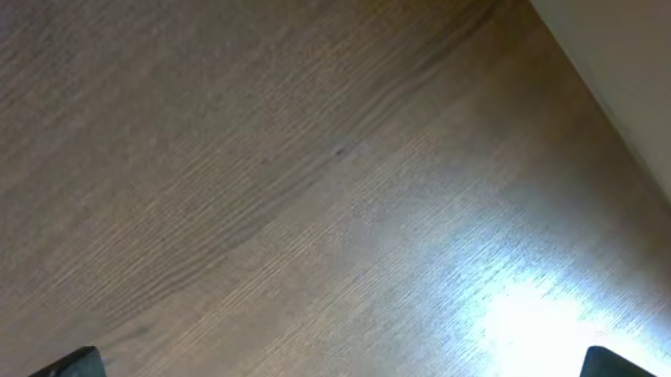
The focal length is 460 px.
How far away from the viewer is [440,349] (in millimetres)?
363

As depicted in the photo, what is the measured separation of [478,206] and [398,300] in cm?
9.7

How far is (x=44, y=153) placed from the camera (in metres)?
0.31

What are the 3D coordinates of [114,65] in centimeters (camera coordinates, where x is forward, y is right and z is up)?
(31.2, -14.9, 8.3)

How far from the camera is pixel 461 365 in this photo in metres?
0.37

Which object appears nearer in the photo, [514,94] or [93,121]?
[93,121]

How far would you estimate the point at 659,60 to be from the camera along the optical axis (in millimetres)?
284

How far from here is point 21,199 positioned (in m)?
0.31

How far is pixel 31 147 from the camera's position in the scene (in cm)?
30.9

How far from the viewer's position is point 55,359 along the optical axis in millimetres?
324

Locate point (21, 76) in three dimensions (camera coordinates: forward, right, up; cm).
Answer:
(30.5, -20.6, 7.4)

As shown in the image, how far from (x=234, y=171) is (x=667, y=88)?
0.979 ft

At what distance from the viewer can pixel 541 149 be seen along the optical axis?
0.36 metres

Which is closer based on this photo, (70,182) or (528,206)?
(70,182)

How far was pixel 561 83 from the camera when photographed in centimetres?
35.6

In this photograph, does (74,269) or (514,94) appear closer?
(74,269)

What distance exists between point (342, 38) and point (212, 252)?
18.1 cm

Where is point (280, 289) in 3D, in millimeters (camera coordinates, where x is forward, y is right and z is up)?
(341, -41, -76)

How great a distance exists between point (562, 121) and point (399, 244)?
0.537 feet

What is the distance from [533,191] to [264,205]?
21.3cm

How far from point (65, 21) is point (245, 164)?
0.15 m
